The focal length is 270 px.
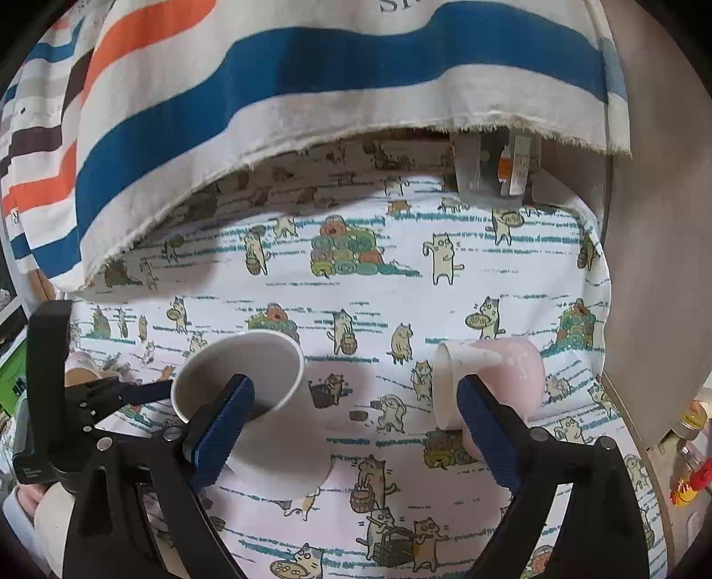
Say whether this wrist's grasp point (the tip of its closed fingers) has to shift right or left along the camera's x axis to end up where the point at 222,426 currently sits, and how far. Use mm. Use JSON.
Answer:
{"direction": "left", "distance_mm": 47}

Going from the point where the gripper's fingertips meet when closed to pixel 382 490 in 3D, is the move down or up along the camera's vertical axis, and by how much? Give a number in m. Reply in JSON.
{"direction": "down", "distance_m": 0.102}

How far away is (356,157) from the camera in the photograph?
36.3cm

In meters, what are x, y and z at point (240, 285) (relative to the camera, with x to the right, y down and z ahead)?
(-0.136, -0.018, 0.303)

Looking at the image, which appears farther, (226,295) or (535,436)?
(226,295)

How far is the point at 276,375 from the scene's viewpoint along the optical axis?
17.3 cm

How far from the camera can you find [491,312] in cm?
25.7

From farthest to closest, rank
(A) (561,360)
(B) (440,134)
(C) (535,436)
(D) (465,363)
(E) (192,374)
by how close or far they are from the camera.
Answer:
(B) (440,134)
(A) (561,360)
(D) (465,363)
(E) (192,374)
(C) (535,436)

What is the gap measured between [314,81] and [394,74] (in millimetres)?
94

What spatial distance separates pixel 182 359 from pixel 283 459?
0.264m

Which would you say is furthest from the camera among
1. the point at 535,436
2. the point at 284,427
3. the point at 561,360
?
the point at 561,360

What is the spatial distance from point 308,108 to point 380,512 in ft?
0.993

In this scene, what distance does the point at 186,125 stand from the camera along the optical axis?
7.27 inches

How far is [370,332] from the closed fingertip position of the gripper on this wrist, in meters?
0.166

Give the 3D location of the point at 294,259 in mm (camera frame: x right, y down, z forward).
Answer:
(-64, -43, 279)

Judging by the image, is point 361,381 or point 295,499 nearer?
point 295,499

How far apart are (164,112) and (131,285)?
0.281m

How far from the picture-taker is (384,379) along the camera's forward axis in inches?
10.64

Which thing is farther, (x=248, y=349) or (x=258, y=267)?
(x=258, y=267)

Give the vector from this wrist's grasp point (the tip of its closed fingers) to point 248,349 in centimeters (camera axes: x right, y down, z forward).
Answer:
(-7.3, -0.4, 4.1)

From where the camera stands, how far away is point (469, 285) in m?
0.258

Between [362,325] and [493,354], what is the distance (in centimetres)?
14.3

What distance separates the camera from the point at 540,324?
0.845ft

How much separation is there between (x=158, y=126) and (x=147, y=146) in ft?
0.073

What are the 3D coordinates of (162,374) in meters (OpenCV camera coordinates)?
(-0.260, 0.099, 0.290)

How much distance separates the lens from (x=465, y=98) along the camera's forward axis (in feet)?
0.498

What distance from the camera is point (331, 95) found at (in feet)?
0.590
